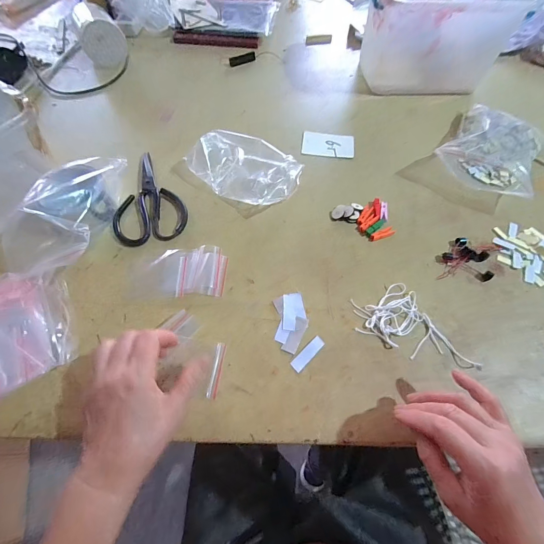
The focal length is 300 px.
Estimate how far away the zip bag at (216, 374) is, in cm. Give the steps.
Edges: (221, 343), (210, 399)
Real span across the line of sight ≈ 6.4 cm
Span in the image = √((221 - 210)² + (399 - 343)²) = 57 px
Depth = focal length · real span / span in the image = 300 · 6.4 / 57 = 33.7 cm
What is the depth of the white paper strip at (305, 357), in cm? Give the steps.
Edges: (322, 339), (293, 369)
Real span across the line of sight ≈ 4.8 cm
Span in the image = √((322 - 293)² + (369 - 339)²) = 42 px
Depth = focal length · real span / span in the image = 300 · 4.8 / 42 = 34.3 cm
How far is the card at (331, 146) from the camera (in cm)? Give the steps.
Edges: (301, 142), (354, 148)
Real span across the line of sight ≈ 9.4 cm
Span in the image = √((354 - 301)² + (148 - 142)²) = 53 px
Depth = focal length · real span / span in the image = 300 · 9.4 / 53 = 53.2 cm
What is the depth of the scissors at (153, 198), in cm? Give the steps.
Edges: (145, 153), (145, 243)
Real span across the line of sight ≈ 13.8 cm
Span in the image = 243 - 153 = 90 px
Depth = focal length · real span / span in the image = 300 · 13.8 / 90 = 46.0 cm
